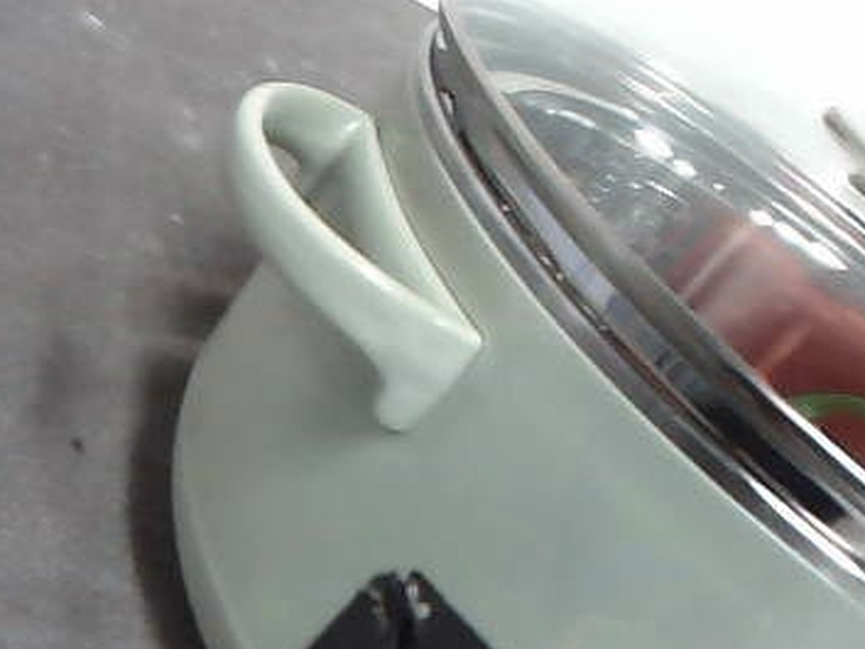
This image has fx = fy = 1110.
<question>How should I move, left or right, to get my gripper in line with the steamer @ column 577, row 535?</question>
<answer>Right.</answer>
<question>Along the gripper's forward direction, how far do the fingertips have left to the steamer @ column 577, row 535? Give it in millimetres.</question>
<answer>51 mm.</answer>
